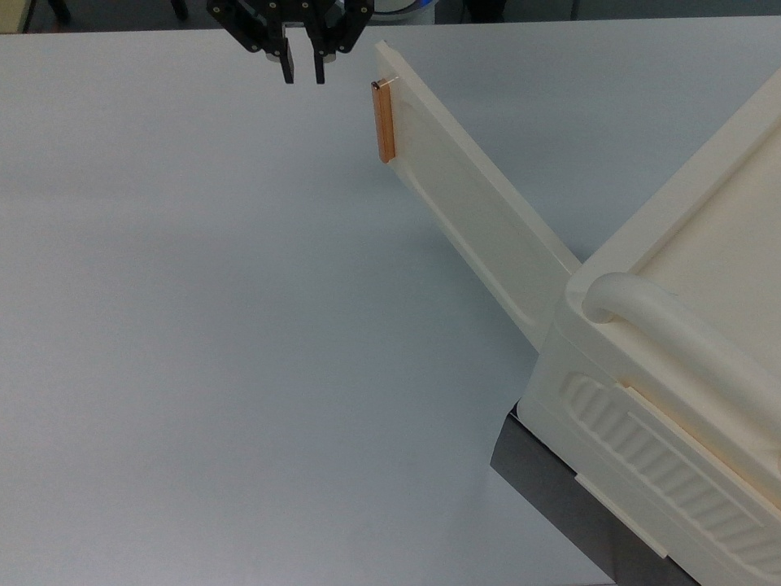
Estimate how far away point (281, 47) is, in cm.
62.4
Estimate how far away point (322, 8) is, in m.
0.586
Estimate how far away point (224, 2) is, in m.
0.583
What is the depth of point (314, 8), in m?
0.579
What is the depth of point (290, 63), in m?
0.661
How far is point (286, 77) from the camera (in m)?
0.660
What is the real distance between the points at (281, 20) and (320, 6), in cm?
3.7
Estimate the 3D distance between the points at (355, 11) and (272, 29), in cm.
7.0
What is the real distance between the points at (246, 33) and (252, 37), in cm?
0.7
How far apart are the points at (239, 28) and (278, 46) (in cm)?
3.5
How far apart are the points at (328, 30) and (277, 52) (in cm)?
4.8
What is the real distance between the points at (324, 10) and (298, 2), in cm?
2.3
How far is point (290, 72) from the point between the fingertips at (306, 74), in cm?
1.7
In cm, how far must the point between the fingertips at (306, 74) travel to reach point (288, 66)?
2.5
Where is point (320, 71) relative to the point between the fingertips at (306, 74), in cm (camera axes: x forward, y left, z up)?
-1.9, -1.6, -0.3
